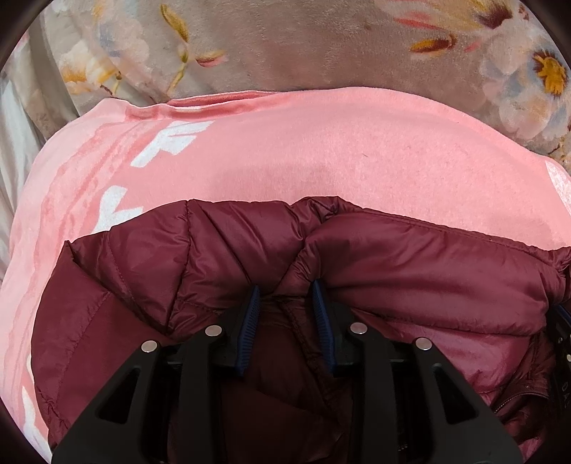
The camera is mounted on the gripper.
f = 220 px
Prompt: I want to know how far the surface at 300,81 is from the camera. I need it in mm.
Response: About 219 millimetres.

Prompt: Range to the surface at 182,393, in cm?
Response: About 4.6 centimetres.

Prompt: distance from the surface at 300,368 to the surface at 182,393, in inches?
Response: About 2.3 inches.

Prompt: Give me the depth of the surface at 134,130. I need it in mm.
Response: About 246 millimetres.

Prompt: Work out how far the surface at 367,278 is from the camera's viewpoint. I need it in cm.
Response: About 9.9 centimetres.

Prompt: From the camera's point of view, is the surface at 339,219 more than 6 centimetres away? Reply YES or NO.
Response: YES.

